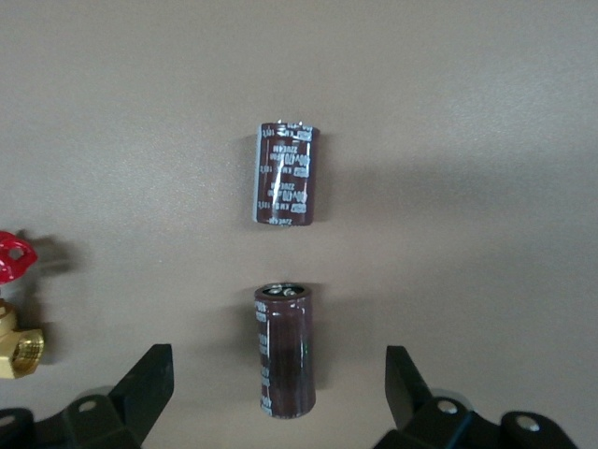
the spot at pixel (377, 235) range from camera - 19 cm
farther from viewpoint the spot at pixel (355, 148) vs the spot at pixel (163, 386) - the spot at pixel (355, 148)
Euclidean the spot at pixel (277, 25)–the spot at pixel (237, 21) - 2 cm
the spot at pixel (98, 356) distance from the spot at pixel (377, 235) - 17 cm
the spot at pixel (355, 148) to the spot at pixel (135, 301) dist - 15 cm
range to the spot at pixel (237, 21) - 18 cm
range to the spot at pixel (277, 25) - 18 cm
